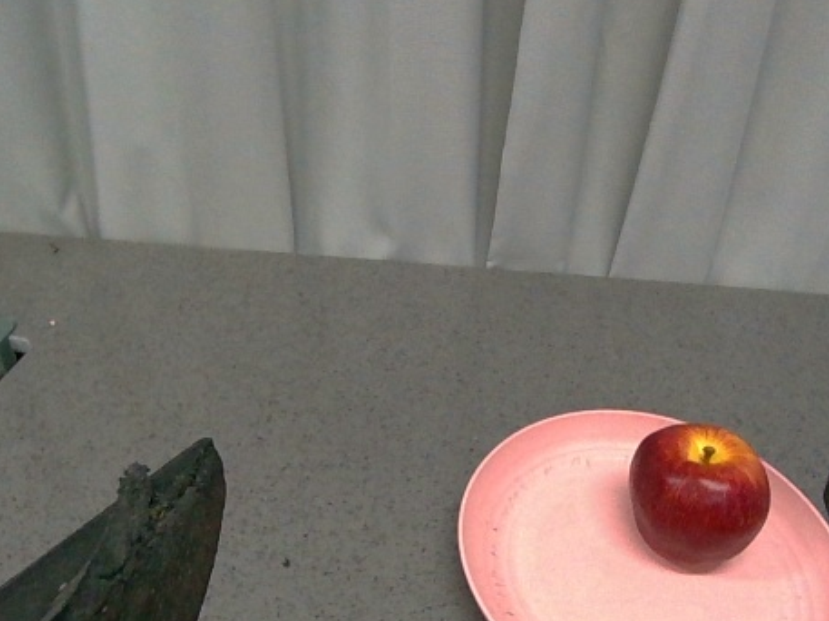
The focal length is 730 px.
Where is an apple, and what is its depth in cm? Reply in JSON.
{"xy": [701, 496], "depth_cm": 39.6}
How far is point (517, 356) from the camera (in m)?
0.615
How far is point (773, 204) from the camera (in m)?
0.696
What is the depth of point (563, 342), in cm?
63.8
